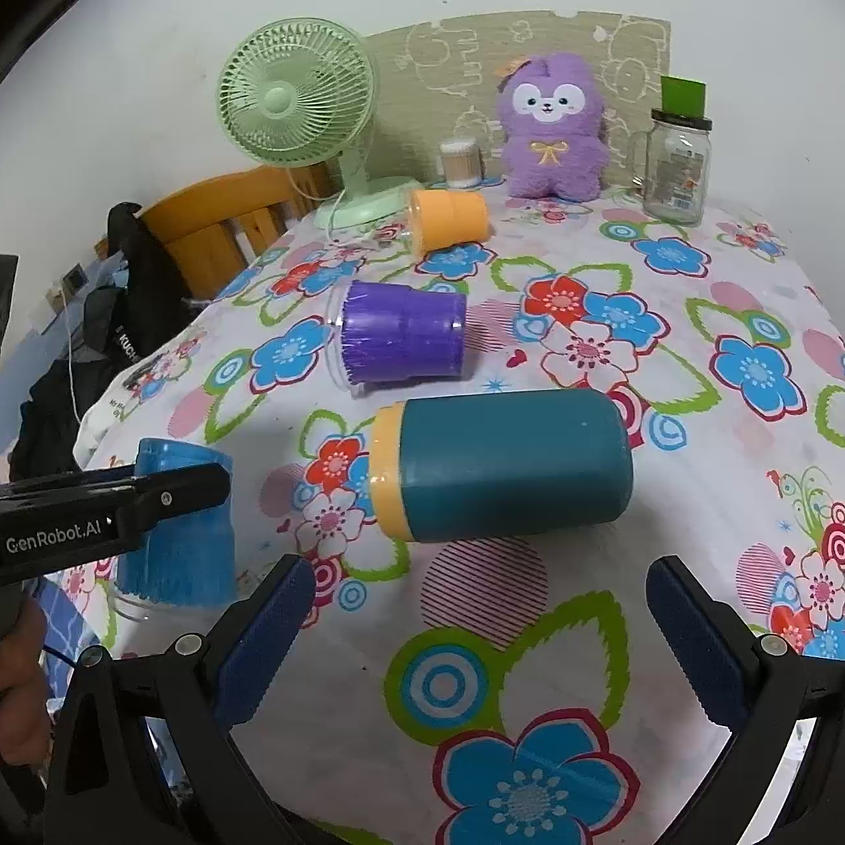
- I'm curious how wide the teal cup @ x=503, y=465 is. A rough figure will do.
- ~0.06 m.
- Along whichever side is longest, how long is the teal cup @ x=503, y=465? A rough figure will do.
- ~0.11 m.
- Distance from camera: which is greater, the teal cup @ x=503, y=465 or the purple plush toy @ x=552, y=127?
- The purple plush toy.
